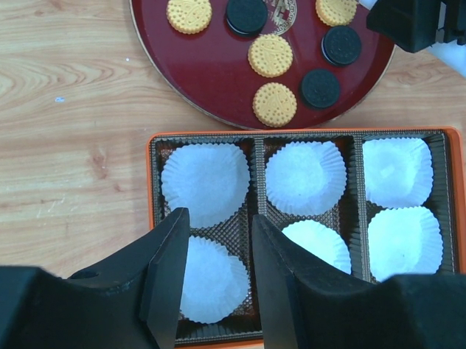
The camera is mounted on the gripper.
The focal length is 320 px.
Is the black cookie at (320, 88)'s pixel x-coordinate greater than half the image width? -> yes
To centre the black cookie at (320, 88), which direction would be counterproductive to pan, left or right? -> left
